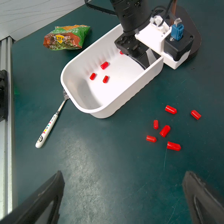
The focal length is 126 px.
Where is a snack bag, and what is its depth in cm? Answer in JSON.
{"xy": [67, 36], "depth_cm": 37.7}
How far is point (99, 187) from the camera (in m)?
0.25
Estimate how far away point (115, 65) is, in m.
0.37
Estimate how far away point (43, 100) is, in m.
0.37
